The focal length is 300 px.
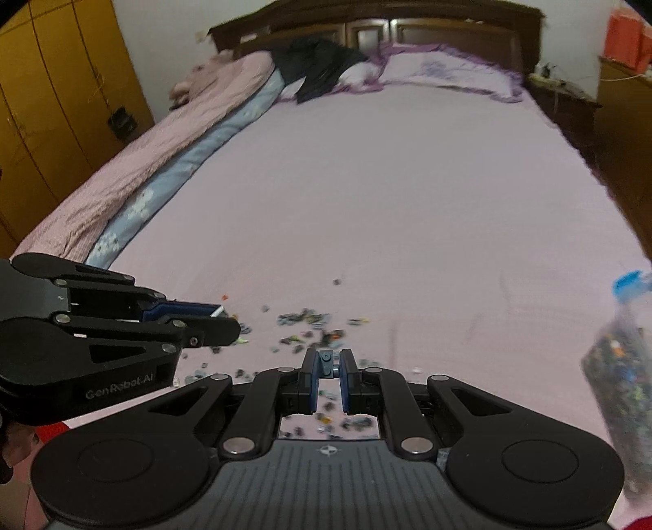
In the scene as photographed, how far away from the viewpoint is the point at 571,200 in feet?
1.715

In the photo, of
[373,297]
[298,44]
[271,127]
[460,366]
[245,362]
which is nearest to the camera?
[460,366]

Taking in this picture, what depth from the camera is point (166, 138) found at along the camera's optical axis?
0.831m

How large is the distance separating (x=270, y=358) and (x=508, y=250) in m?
0.420

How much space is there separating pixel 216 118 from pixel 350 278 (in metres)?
0.945

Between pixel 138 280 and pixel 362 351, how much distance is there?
1.627 feet

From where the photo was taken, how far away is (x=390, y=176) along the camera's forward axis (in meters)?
0.644

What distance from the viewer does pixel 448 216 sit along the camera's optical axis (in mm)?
528

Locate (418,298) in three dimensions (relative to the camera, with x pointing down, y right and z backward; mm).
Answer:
(21, 127, -421)

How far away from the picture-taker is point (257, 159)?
0.832 metres

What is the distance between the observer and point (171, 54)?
5.254 feet

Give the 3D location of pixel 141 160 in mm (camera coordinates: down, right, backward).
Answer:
(-377, -571, -738)

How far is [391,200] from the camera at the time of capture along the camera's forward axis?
58.3cm

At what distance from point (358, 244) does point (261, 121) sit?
915mm

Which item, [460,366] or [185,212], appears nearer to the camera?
[460,366]

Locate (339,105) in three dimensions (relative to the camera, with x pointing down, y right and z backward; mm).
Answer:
(-713, 41, -1063)

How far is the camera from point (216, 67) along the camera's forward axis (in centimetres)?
142.7

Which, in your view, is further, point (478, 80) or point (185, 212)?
point (478, 80)

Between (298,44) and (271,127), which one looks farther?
(298,44)

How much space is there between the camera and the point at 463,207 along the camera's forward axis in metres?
0.541

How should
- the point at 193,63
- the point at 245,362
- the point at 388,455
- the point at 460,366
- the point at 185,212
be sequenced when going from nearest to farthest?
the point at 388,455 < the point at 460,366 < the point at 245,362 < the point at 185,212 < the point at 193,63

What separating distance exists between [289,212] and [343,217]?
0.383 ft

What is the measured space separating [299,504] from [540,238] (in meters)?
0.592
